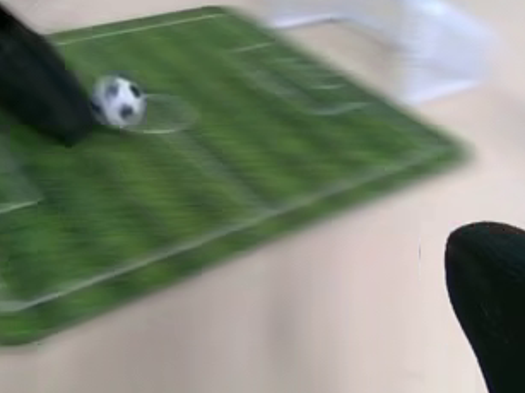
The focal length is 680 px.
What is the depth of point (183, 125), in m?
0.301
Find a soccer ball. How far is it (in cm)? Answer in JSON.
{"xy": [118, 103], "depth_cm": 28.1}
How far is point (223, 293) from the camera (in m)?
0.220
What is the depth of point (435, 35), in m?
0.326
